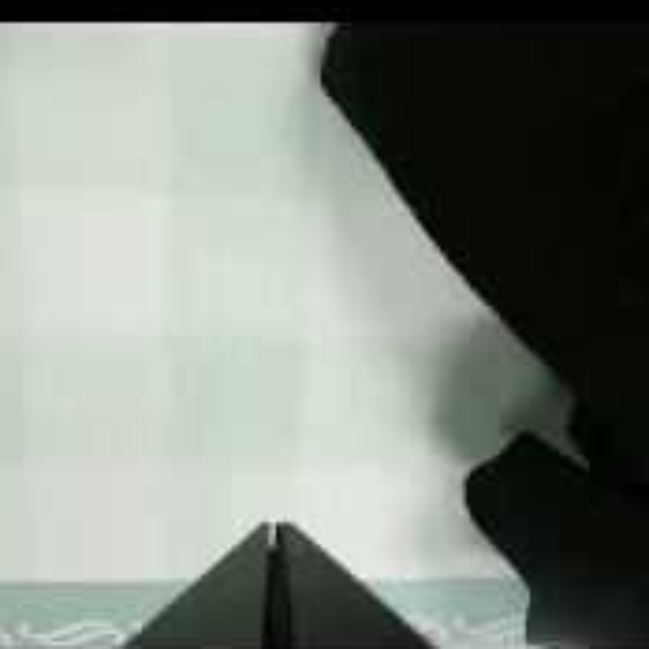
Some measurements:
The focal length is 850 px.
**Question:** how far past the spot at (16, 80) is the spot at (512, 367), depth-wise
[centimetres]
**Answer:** 4.8

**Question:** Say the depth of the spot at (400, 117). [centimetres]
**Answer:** 24.9

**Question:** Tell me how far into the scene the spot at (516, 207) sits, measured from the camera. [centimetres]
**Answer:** 25.9

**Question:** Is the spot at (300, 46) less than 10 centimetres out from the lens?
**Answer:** No.

